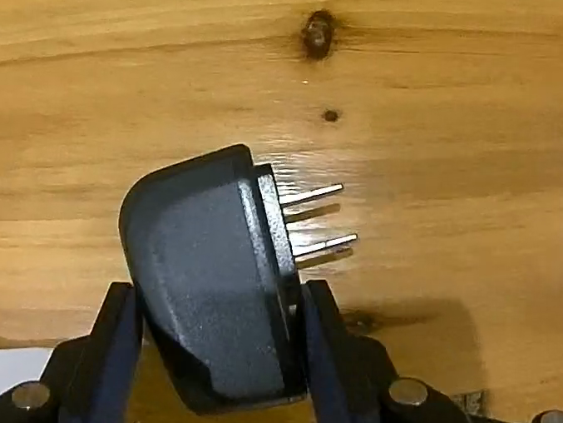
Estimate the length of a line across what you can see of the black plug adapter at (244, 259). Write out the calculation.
True span ≈ 5.9 cm
Edge pixels: (213, 153), (287, 401)
Apparent span = √((287 − 213)² + (401 − 153)²) = 259 px
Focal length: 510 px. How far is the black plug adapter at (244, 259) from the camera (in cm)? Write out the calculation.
Depth = focal length × true span / apparent span = 510 × 5.9 / 259 = 11.6 cm
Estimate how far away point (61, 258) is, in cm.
14.0
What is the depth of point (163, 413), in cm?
12.4
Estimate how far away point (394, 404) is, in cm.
7.0
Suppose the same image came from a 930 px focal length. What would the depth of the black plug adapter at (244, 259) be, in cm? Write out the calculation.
Depth = focal length × true span / apparent span = 930 × 5.9 / 259 = 21.2 cm
